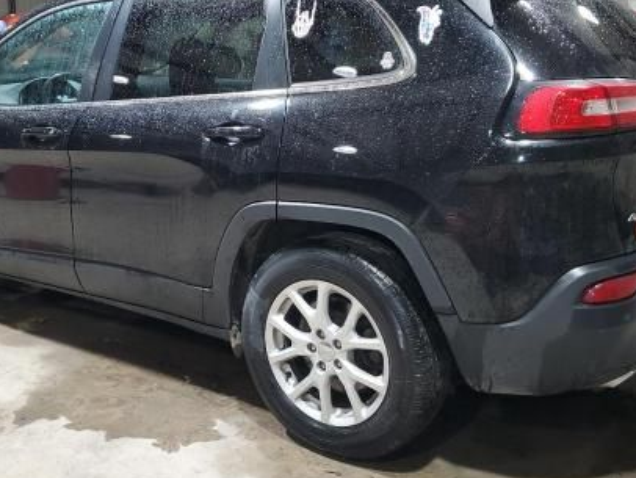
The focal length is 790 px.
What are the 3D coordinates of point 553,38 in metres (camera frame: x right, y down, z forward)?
(0.66, -0.57, 2.23)

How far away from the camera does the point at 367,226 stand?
2.35 m

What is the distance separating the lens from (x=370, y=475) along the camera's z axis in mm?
2534

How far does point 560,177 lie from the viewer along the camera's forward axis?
2.11m

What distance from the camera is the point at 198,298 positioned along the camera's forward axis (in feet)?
9.39

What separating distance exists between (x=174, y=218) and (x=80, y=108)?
652 millimetres

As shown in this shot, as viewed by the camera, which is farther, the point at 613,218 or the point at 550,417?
the point at 550,417

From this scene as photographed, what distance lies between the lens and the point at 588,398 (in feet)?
9.88

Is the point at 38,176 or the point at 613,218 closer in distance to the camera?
the point at 613,218

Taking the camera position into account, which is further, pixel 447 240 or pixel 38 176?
pixel 38 176

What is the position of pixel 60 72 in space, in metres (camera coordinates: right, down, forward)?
(-1.12, -0.72, 3.32)

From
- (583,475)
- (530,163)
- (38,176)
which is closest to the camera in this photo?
(530,163)

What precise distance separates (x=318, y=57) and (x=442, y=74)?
1.48 ft

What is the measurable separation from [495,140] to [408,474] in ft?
3.62

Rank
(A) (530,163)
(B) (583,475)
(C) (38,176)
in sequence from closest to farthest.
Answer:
(A) (530,163) → (B) (583,475) → (C) (38,176)

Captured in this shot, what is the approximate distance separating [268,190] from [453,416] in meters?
1.09

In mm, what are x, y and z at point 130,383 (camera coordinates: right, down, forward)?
(-763, 586, 3197)

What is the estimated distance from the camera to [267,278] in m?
2.61

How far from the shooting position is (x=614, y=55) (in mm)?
2344

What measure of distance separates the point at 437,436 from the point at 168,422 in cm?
96

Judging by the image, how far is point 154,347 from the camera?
3.56 meters

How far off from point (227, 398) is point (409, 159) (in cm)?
131

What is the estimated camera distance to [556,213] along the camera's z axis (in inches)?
83.7
